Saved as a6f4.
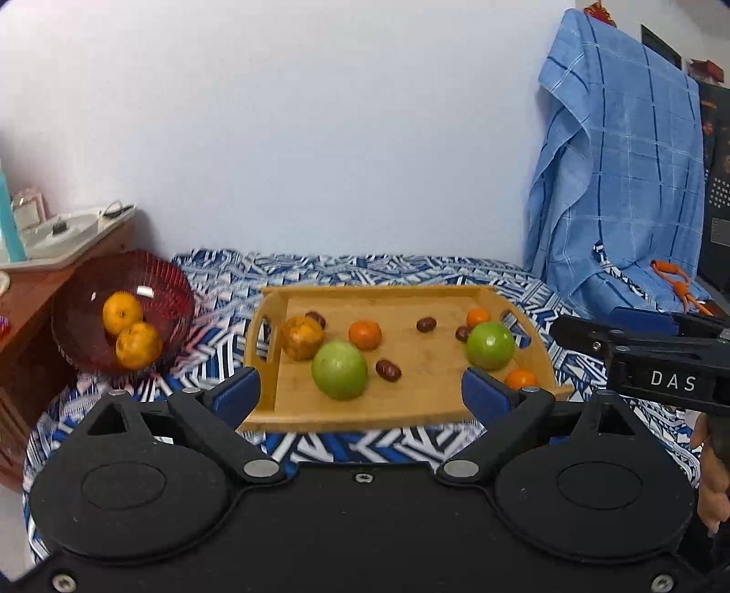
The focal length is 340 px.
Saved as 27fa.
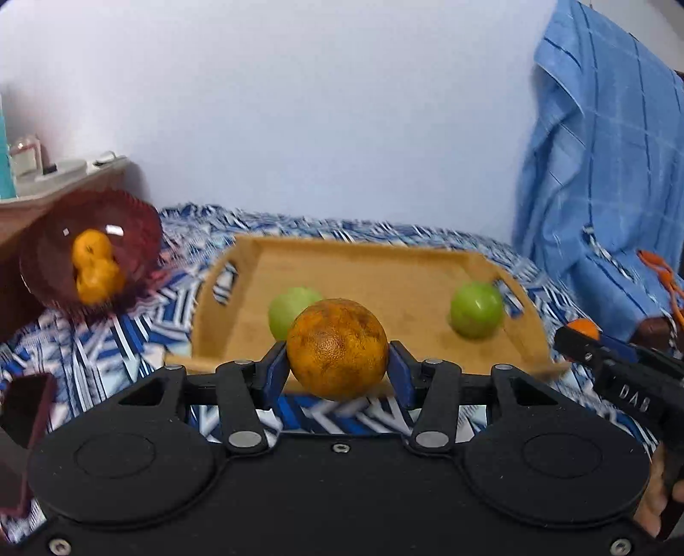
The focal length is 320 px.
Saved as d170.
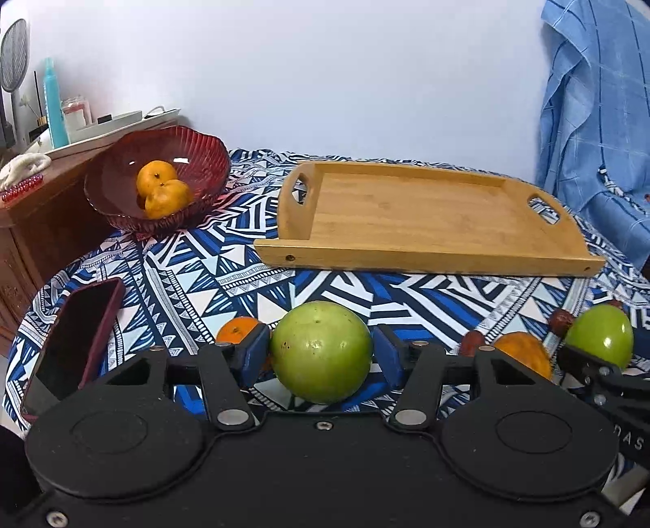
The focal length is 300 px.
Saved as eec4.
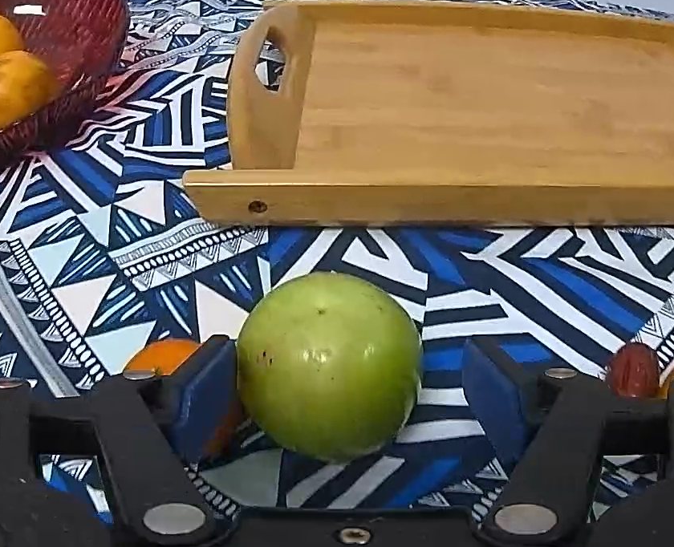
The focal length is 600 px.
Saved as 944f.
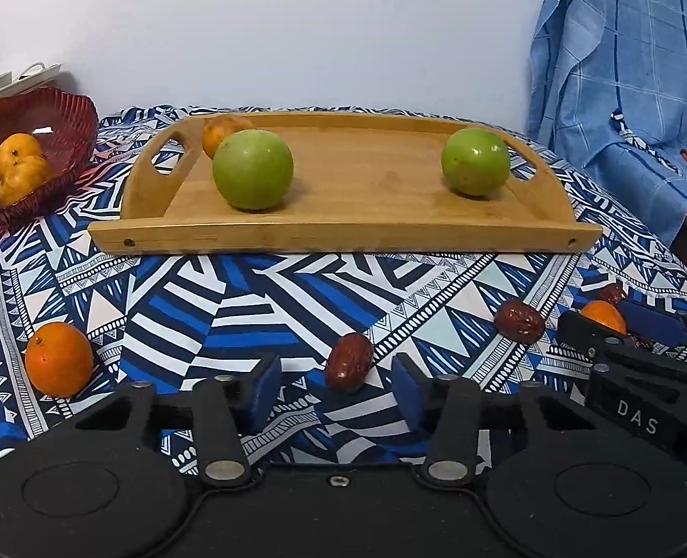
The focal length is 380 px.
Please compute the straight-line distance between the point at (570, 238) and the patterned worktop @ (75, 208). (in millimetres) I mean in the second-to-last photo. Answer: 242 mm.
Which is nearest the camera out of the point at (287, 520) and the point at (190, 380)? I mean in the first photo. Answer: The point at (287, 520).
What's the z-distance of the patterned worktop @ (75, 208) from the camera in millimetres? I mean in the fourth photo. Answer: 286 mm.
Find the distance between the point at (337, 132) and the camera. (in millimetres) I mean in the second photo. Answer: 624 mm.
